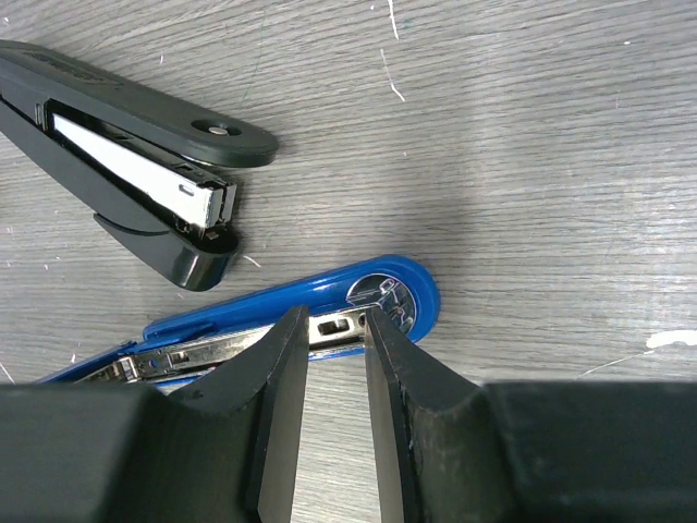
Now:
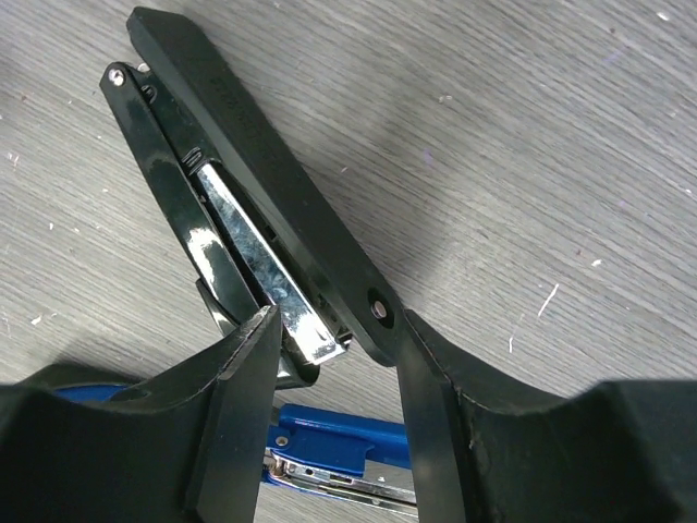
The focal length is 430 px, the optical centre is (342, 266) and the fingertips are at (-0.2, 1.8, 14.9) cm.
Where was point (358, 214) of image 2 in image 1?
[192, 85]
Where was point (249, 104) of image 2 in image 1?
[81, 64]
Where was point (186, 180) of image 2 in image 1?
[48, 137]
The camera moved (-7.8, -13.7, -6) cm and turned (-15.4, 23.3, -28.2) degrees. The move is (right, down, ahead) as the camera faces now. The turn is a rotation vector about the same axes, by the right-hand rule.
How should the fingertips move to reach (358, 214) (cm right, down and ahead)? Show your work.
In image 1: (192, 85)
Lens distortion: small
Corrected for the turn = (192, 85) rotated by (15.4, -23.3, 28.2) degrees = (99, -275)
Shift in y = -275 - 214 = -489 px
Pixels from centre = -275 - 266 = -541 px
Depth = (focal length × move down - pixels from centre × move ahead) / shift = (430 × (-13.7) - (-541) × (-6)) / (-489) = (-5891 - 3246) / (-489) = -9137 / (-489) = 18.7 cm
Right of the camera = (x - centre x) × depth / focal length = (358 - 342) × 18.7 / 430 = 0.7 cm
Down from the camera = (y - centre y) × depth / focal length = (214 - 266) × 18.7 / 430 = -2.3 cm
From the fingertips = (right, down, depth) - fingertips = (0.7, -2.3, 18.7) - (-0.2, 1.8, 14.9) = (0.9, -4.1, 3.8) cm
Would closing now pinch that exact spot? no
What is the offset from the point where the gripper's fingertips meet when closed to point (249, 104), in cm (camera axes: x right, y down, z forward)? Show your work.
In image 1: (81, 64)
Lens distortion: small
Corrected for the turn = (81, 64) rotated by (15.4, -23.3, 28.2) degrees = (-98, -507)
Shift in y = -507 - 104 = -611 px
Pixels from centre = -507 - 266 = -773 px
Depth = (focal length × move down - pixels from centre × move ahead) / shift = (430 × (-13.7) - (-773) × (-6)) / (-611) = (-5891 - 4638) / (-611) = -10529 / (-611) = 17.2 cm
Right of the camera = (x - centre x) × depth / focal length = (249 - 342) × 17.2 / 430 = -3.7 cm
Down from the camera = (y - centre y) × depth / focal length = (104 - 266) × 17.2 / 430 = -6.5 cm
From the fingertips = (right, down, depth) - fingertips = (-3.7, -6.5, 17.2) - (-0.2, 1.8, 14.9) = (-3.5, -8.3, 2.3) cm
Would closing now pinch that exact spot? no
